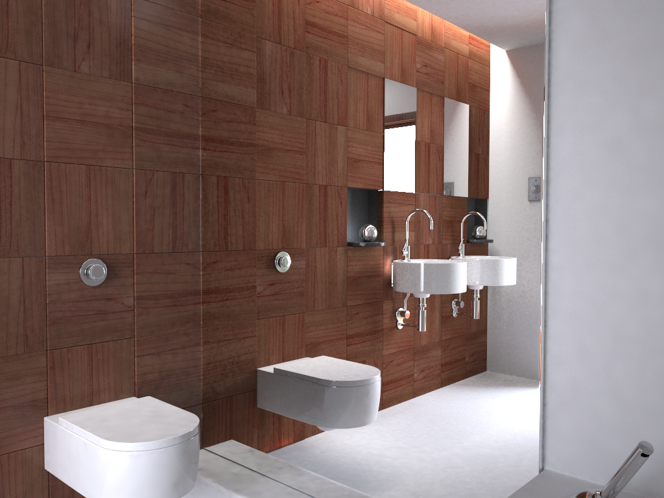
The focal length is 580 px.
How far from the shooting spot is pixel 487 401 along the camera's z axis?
1.51m

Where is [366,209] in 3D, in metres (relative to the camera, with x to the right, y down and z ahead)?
(0.11, -0.12, 1.78)

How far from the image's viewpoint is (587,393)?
1362mm

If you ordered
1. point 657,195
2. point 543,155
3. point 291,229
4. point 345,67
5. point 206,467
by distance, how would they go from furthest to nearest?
point 206,467
point 291,229
point 345,67
point 543,155
point 657,195

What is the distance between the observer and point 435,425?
1626 mm

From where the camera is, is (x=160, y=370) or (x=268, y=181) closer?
(x=268, y=181)

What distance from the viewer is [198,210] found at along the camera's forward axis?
2.36 meters

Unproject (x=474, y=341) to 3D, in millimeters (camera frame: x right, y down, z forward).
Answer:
(381, 247, 1537)

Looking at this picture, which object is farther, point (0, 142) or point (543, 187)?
point (0, 142)

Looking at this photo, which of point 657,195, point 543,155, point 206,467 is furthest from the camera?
point 206,467

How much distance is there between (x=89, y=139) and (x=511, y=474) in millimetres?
1722

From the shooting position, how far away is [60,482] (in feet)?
6.51

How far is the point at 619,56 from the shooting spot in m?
1.30

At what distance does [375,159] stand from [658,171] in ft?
2.52

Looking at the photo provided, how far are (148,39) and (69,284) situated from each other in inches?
37.8

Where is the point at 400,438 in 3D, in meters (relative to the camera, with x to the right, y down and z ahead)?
(0.20, 0.56, 1.71)

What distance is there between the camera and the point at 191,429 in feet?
5.75

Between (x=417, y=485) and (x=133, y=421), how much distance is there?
904 mm

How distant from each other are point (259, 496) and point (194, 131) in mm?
1412

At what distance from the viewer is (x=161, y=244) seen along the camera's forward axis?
7.35ft

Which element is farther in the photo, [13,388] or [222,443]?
[222,443]

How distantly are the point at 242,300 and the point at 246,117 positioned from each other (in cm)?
69

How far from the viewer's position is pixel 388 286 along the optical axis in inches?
68.0
